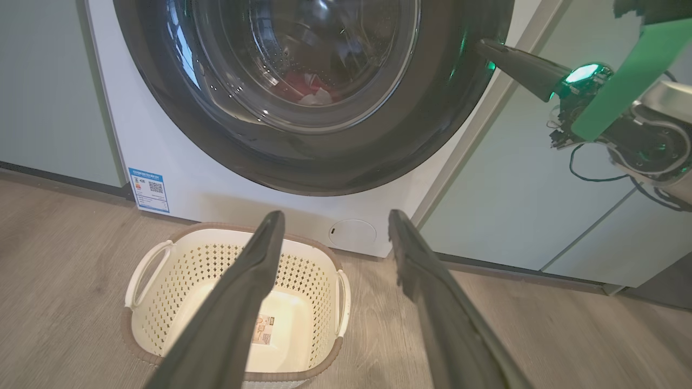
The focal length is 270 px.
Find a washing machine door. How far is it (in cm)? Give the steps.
Pixel: (432, 108)
Edges: (154, 98), (479, 98)
Size in pixels = 479 - 154 = 325 px
True size: about 48.0 cm
Depth = focal length * true size / size in pixels = 270 * 48.0 / 325 = 39.9 cm
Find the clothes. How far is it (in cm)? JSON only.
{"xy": [308, 89], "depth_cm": 43.2}
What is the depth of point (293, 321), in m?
0.521
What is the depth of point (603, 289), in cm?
87.7
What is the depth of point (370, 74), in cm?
40.1
